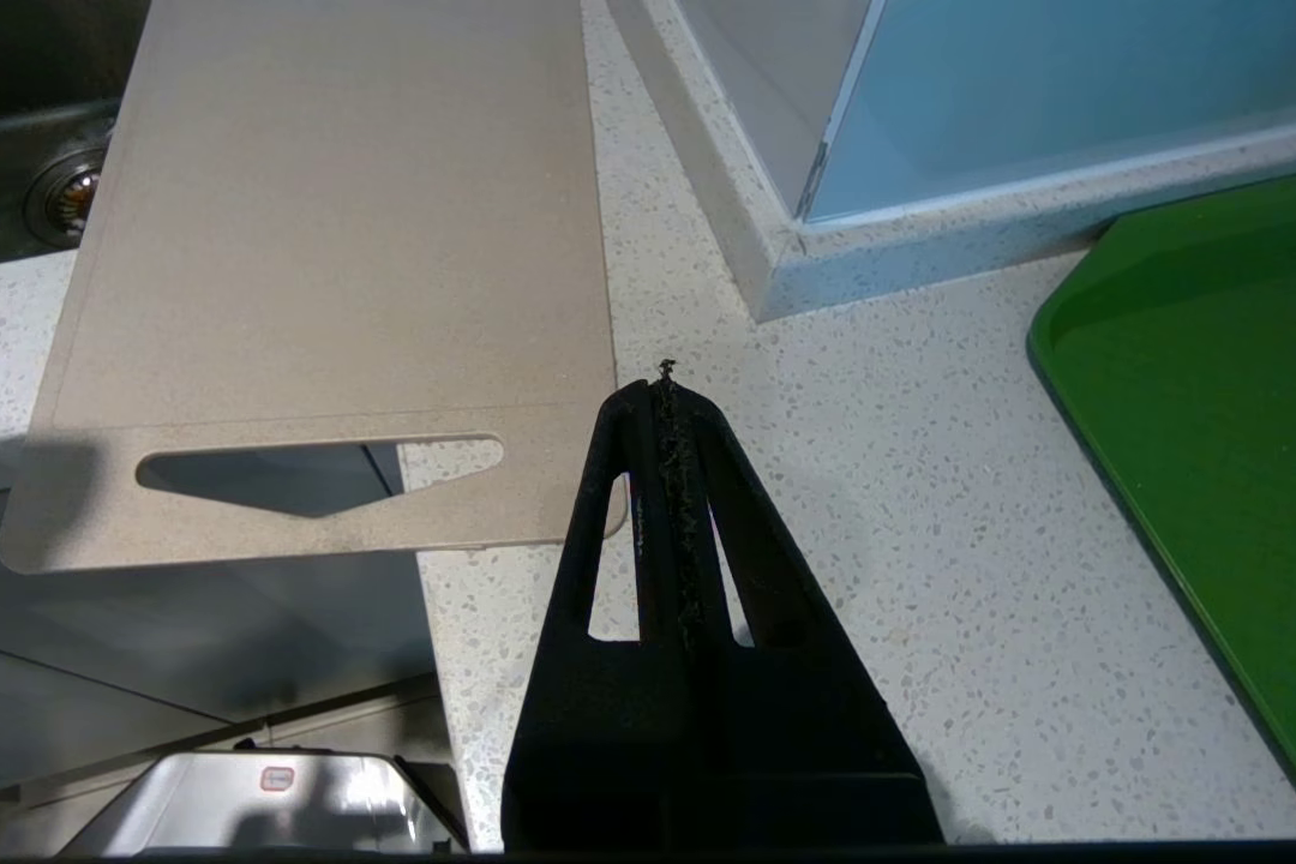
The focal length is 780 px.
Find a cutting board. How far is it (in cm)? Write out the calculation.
Location: (339, 289)
Edges: (70, 286), (605, 286)
Size in the image = 605 - 70 = 535 px
True size ≈ 25.6 cm
Depth = focal length · true size / size in the image = 780 · 25.6 / 535 = 37.3 cm
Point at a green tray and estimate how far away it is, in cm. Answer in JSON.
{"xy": [1192, 325], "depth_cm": 36.9}
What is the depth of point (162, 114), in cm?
42.3
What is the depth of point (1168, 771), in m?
0.275
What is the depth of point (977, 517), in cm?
32.1
